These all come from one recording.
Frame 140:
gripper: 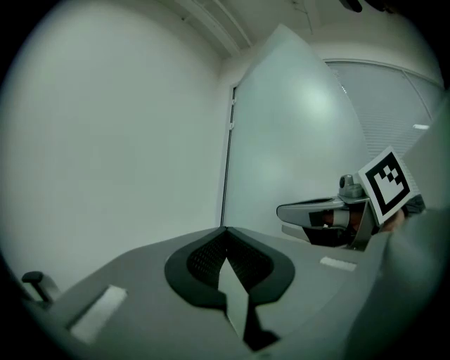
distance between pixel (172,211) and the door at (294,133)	1051 mm
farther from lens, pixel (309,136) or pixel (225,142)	pixel (225,142)
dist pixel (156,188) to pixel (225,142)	673 mm
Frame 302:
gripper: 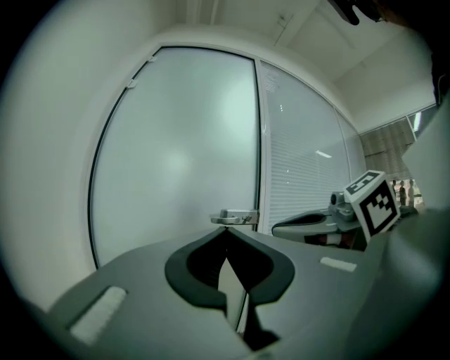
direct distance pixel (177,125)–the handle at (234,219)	502 mm
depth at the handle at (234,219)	436 mm
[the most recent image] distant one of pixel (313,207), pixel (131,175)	pixel (313,207)
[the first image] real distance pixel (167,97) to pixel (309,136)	1092 mm
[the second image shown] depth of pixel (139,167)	381 mm
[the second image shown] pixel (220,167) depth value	464 mm
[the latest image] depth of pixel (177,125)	438 mm
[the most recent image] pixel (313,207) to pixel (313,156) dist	363 mm
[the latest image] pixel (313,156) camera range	627 mm
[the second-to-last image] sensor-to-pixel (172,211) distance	717 mm
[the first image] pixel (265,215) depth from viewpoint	677 mm
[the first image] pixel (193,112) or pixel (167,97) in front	pixel (167,97)
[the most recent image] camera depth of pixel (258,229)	454 mm
